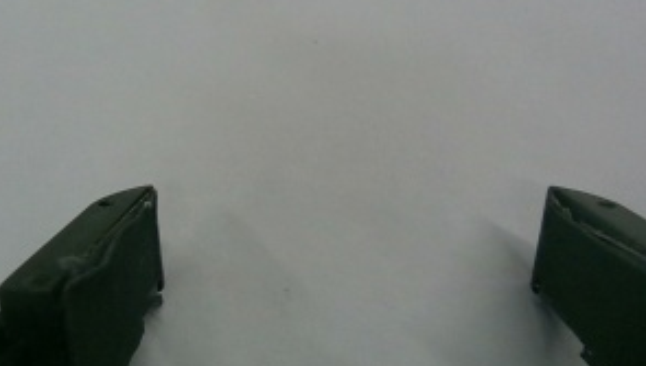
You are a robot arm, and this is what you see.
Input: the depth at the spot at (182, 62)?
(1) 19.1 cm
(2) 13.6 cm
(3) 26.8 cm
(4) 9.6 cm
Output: (2)
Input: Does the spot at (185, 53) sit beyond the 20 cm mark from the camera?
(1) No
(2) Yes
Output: (1)
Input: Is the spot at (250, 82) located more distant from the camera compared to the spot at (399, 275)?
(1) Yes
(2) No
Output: (1)
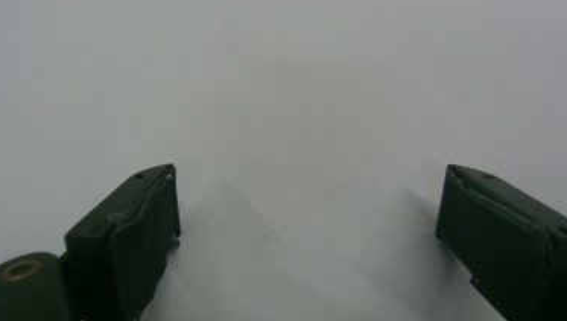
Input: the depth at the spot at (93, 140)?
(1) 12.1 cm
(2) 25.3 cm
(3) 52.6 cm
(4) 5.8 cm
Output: (1)
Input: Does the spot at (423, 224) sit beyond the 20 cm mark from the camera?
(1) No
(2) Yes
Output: (1)
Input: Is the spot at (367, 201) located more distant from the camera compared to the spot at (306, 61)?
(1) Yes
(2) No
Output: (2)
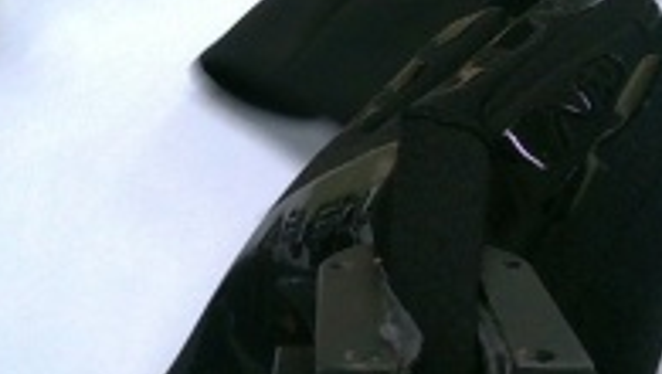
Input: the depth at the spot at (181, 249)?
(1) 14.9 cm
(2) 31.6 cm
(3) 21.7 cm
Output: (3)
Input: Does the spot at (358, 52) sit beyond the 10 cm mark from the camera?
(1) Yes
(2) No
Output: (1)
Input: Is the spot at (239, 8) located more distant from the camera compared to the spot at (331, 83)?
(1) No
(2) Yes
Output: (2)
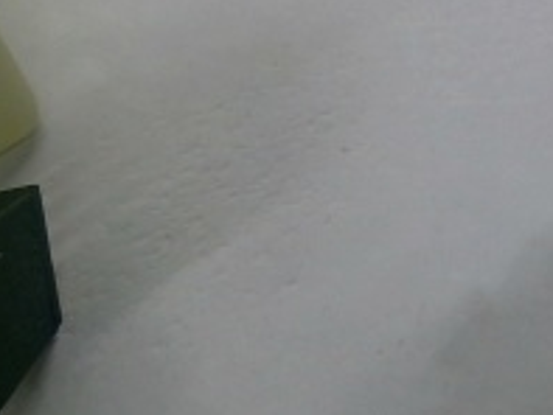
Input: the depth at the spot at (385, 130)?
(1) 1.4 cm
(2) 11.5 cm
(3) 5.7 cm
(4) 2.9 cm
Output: (2)
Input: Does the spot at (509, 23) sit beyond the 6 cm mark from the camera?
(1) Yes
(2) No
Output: (1)
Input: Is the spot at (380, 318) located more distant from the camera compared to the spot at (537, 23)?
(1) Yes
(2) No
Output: (2)
